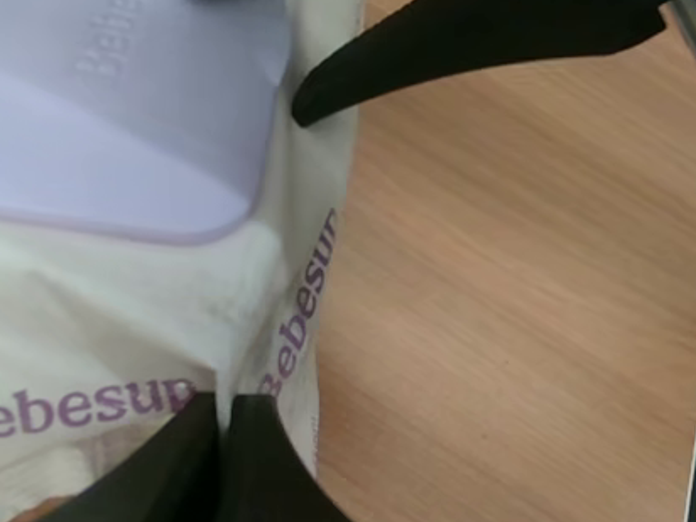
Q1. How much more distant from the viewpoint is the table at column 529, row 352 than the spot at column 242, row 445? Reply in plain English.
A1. 13.6 cm behind.

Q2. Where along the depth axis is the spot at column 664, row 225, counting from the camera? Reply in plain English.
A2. Approximately 29.2 cm.

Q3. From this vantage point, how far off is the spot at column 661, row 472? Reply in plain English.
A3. Roughly 23.2 cm.

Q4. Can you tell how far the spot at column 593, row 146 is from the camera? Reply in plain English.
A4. Close to 30.1 cm.

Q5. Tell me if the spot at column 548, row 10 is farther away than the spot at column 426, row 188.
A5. no

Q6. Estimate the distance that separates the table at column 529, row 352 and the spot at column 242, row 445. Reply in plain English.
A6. About 15.8 cm.

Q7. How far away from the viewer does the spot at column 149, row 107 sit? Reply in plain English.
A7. Roughly 13.0 cm.

